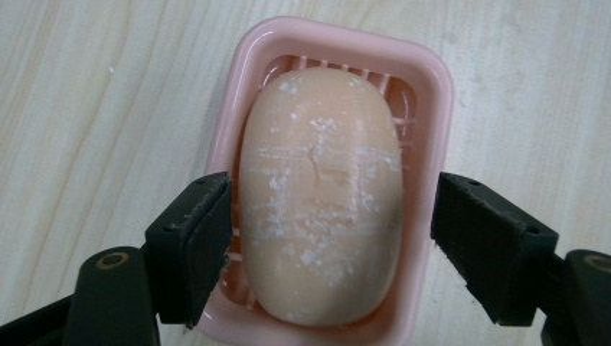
<question>gripper aperture needed for the soap bar?
A. 29 millimetres B. 206 millimetres C. 108 millimetres D. 56 millimetres</question>
<answer>D.</answer>
<question>I need the length of the soap bar.
A. 23 millimetres B. 179 millimetres C. 45 millimetres D. 90 millimetres</question>
<answer>D.</answer>
<question>What depth would a depth sensor at the camera report for the soap bar?
A. 50 millimetres B. 101 millimetres C. 25 millimetres</question>
<answer>B.</answer>
<question>Work out how far the pink dish is from the camera's viewpoint.
A. 128 millimetres B. 448 millimetres C. 239 millimetres</question>
<answer>A.</answer>
